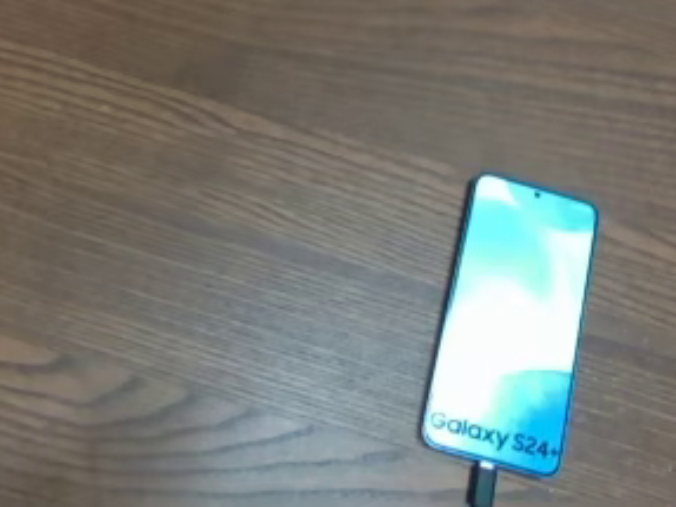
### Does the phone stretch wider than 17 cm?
No

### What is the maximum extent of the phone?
Looks like 15.4 cm.

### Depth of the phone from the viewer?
Close to 42.0 cm.

